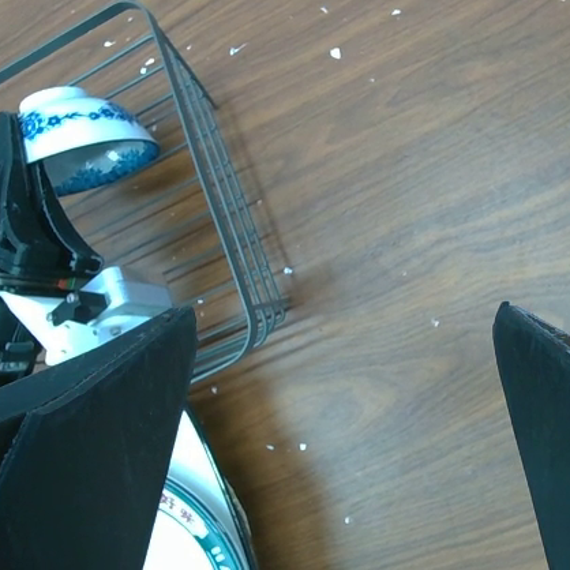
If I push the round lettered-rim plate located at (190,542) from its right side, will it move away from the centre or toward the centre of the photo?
Away from the centre
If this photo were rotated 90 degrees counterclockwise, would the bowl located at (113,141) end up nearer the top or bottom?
Bottom
